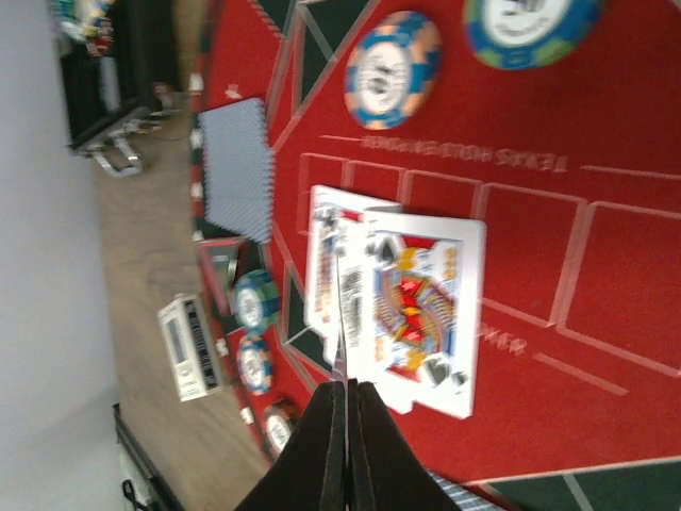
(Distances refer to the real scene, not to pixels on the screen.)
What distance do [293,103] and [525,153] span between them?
0.453 feet

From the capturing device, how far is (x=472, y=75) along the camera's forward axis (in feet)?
0.504

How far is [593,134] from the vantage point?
12.7 centimetres

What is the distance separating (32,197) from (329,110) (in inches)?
23.52

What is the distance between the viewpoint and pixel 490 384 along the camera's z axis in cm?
16.7

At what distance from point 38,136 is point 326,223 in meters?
0.593

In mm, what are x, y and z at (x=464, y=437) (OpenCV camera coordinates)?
(55, 79, 179)

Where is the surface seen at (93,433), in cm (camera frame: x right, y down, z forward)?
(-43.3, 31.5, 72.5)

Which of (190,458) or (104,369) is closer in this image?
(190,458)

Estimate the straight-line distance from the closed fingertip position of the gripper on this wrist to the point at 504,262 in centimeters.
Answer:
9.1

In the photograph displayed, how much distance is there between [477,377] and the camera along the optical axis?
0.171 m

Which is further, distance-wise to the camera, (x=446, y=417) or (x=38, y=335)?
(x=38, y=335)

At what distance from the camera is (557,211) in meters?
0.138

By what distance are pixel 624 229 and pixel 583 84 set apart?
4.6cm

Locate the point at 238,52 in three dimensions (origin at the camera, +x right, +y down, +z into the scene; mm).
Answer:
(-65, -133, 270)

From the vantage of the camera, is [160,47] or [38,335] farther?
[38,335]

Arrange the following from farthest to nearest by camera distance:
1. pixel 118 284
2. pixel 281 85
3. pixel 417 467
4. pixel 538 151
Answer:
pixel 118 284 > pixel 281 85 > pixel 538 151 > pixel 417 467

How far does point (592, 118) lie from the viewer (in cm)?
12.7

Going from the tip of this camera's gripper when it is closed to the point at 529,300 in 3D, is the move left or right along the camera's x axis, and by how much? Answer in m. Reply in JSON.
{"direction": "right", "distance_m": 0.068}

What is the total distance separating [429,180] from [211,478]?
399mm

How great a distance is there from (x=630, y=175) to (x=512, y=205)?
0.121ft

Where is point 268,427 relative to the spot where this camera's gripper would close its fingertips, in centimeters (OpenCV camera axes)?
(-5.0, 8.6, 19.3)

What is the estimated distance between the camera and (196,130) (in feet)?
1.086

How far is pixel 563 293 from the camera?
14.1 centimetres

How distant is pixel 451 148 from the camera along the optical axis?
165 mm

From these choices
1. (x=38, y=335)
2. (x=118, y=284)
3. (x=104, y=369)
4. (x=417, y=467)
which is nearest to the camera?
(x=417, y=467)

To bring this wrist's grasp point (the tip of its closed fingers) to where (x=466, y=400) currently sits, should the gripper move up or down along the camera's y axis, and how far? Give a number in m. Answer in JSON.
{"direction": "down", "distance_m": 0.027}
